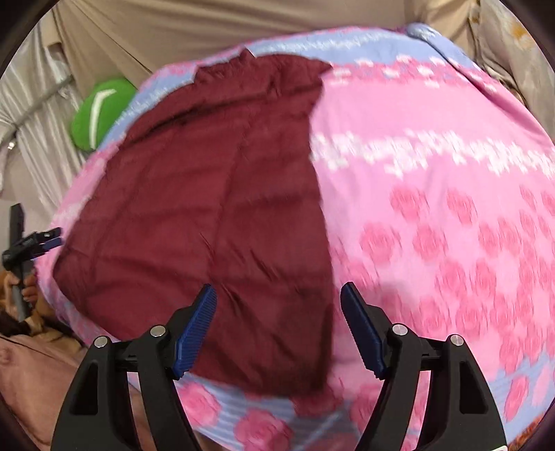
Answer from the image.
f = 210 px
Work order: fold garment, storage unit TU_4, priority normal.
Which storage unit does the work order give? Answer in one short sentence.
The work order gives storage unit TU_4.
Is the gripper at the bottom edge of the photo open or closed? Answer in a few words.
It is open.
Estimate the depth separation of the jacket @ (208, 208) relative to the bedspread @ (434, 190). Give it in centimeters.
Approx. 7.1 centimeters.
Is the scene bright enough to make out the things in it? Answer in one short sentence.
Yes, the scene is bright enough to see things clearly.
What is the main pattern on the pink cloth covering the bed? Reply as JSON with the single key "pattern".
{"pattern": "flowers"}
